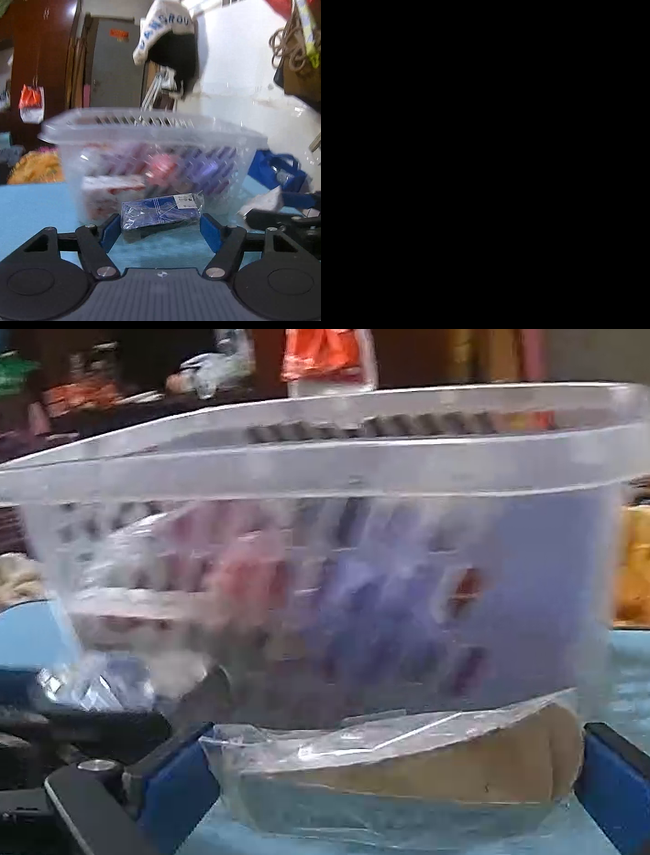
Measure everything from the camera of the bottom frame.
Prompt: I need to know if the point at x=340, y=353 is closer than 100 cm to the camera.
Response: No.

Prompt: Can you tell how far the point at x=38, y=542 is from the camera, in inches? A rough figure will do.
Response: 11 in.

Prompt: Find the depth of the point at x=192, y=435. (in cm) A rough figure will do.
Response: 41 cm.

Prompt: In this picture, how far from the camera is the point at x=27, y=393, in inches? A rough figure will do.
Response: 116 in.

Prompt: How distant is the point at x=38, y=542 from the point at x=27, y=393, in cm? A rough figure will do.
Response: 310 cm.

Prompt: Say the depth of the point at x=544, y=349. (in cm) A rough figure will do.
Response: 240 cm.

